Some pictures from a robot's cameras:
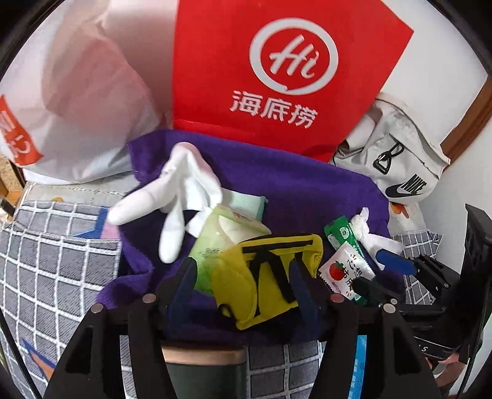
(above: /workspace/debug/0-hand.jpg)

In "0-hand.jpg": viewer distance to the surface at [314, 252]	17.0 centimeters.
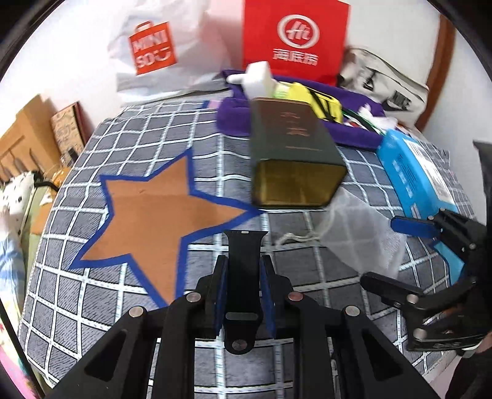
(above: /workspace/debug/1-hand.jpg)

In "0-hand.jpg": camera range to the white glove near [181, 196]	16.9 centimeters.
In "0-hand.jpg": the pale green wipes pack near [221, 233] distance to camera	15.1 centimeters.
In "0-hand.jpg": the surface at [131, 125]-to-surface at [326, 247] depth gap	5.4 centimeters.
